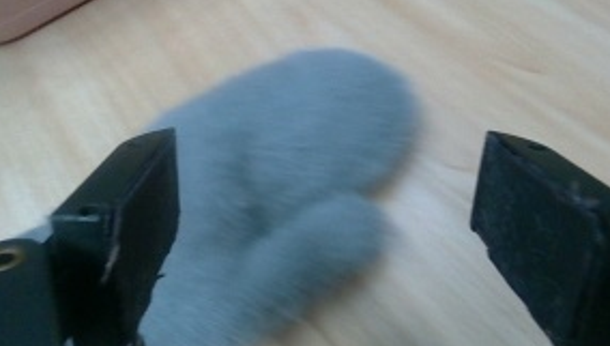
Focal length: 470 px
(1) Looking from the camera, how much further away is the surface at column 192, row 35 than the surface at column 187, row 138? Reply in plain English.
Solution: 69 mm more distance.
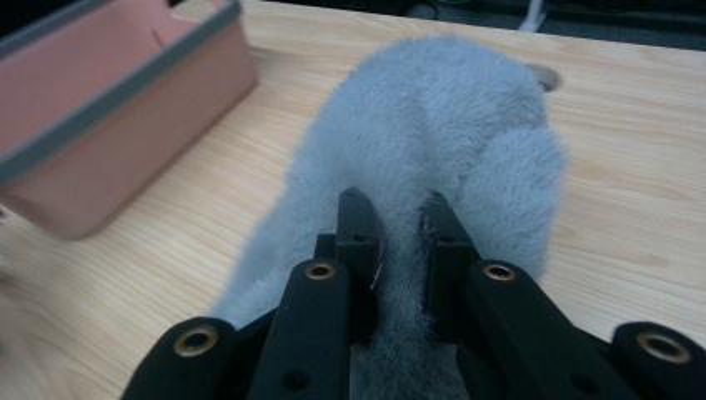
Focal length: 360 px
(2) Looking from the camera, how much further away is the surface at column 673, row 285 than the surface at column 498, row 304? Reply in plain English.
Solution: 143 mm more distance.
